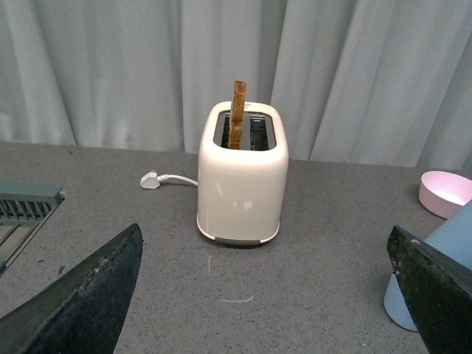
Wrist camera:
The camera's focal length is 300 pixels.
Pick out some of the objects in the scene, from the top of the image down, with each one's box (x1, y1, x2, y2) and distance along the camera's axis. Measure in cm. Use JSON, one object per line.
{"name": "white toaster", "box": [197, 102, 288, 245], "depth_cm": 40.7}
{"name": "pink bowl", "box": [419, 171, 472, 219], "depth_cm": 60.8}
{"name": "green plastic crate", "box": [0, 181, 63, 274], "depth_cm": 55.4}
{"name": "light blue cup", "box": [384, 201, 472, 331], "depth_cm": 29.9}

